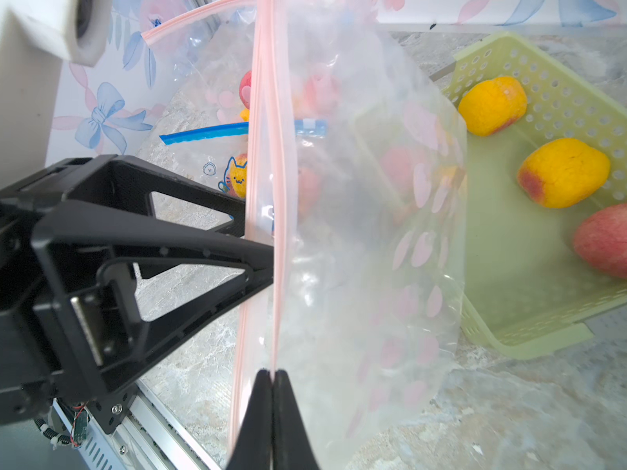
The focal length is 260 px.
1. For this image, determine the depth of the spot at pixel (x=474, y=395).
That's 31.0 cm.
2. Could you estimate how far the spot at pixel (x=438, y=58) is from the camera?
That's 49.3 cm.
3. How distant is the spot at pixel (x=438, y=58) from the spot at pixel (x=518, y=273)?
About 35.9 cm.
